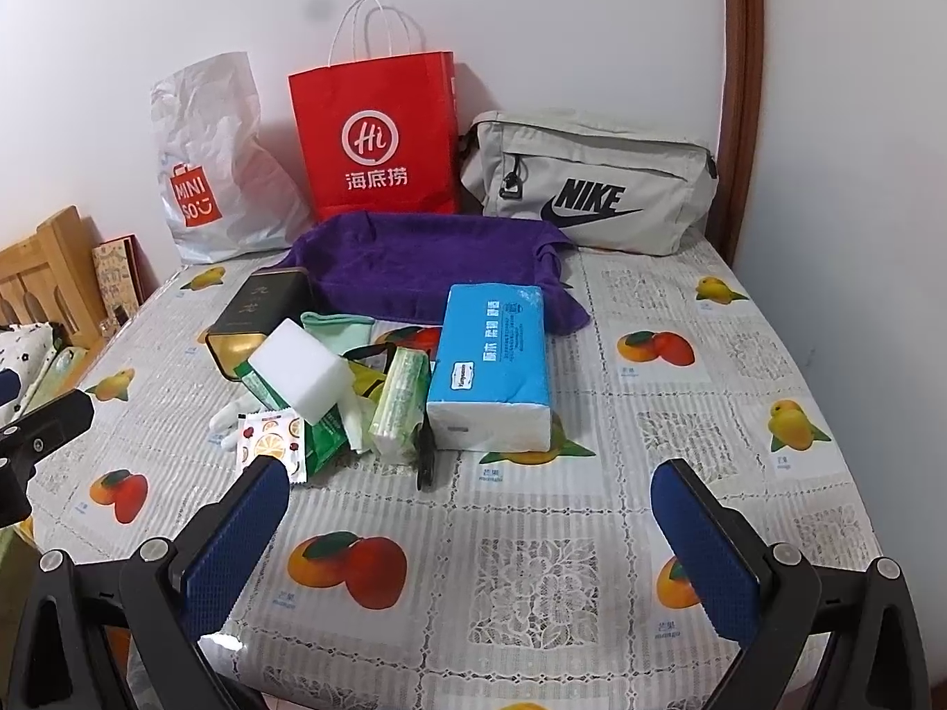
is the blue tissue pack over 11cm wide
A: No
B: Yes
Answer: A
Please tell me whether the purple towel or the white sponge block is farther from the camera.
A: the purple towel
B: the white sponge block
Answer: A
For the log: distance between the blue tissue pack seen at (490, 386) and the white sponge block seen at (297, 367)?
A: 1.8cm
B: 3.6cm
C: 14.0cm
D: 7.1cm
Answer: C
